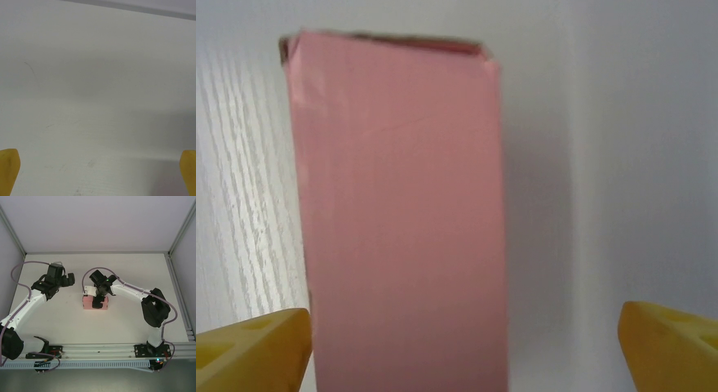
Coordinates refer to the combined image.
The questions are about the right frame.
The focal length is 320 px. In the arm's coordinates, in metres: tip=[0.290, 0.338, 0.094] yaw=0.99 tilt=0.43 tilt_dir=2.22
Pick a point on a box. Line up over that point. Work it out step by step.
Box: at (400, 221)
Going straight down, the gripper lands at: (462, 317)
Offset right in the picture ≈ -0.016 m
Offset up in the picture ≈ 0.031 m
Picture right, in the arm's axes = (cos(yaw), sin(yaw)) = (cos(0.99), sin(0.99)) = (0.549, 0.836)
Picture up, in the arm's axes = (-sin(yaw), cos(yaw)) = (-0.836, 0.549)
Move = offset right × picture right + offset up × picture up = -0.016 × (0.549, 0.836) + 0.031 × (-0.836, 0.549) = (-0.035, 0.004) m
New position = tip + move = (0.290, 0.338) + (-0.035, 0.004) = (0.255, 0.342) m
Distance to move = √((-0.035)² + 0.004²) = 0.035 m
Lined up already (within 0.02 m)? 0.035 ≥ 0.02, so no
